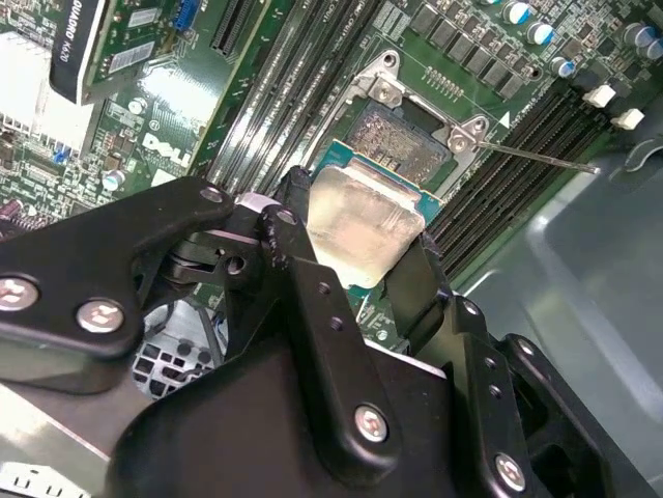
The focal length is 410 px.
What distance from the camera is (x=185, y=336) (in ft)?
1.02

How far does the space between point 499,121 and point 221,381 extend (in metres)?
0.19

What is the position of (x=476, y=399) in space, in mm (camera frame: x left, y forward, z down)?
(-28, 79, 30)

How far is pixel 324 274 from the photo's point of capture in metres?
0.09

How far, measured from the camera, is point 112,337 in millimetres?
58

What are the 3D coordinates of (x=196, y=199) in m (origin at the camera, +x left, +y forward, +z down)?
(0.032, 0.099, -0.011)

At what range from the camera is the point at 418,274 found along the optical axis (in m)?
0.14

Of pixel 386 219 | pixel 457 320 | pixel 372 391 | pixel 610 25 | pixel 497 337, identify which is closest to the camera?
pixel 372 391

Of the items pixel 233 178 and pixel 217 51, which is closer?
pixel 217 51

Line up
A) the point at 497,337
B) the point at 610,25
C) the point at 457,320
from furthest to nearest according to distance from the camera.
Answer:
the point at 497,337, the point at 610,25, the point at 457,320

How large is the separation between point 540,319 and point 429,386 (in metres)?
0.14

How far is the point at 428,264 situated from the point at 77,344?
106 mm

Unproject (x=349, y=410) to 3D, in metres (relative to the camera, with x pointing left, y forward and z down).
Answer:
(-0.003, 0.061, 0.024)

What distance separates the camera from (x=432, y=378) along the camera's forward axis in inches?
3.52

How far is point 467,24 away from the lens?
0.586 feet

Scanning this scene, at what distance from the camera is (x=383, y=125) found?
20.2cm

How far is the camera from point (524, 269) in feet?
0.74

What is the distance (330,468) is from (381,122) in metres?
0.17

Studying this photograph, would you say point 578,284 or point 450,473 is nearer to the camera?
point 450,473

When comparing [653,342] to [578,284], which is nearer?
[653,342]

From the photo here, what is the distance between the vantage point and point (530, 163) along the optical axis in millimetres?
213

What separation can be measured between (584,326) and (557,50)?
0.408 ft

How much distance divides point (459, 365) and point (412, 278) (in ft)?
0.17
